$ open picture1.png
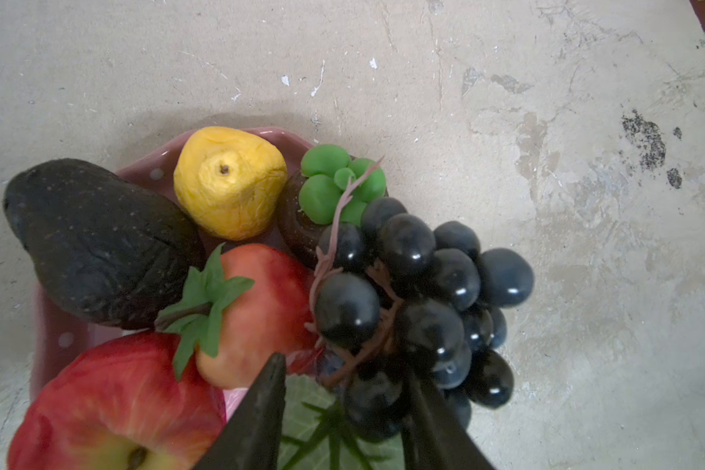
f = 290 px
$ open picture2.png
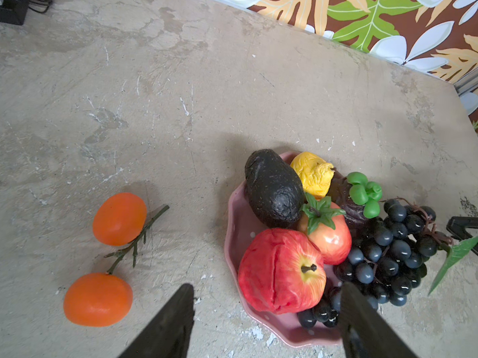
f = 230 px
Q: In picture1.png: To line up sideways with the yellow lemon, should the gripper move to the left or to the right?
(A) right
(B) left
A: B
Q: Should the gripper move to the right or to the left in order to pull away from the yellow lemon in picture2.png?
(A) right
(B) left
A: B
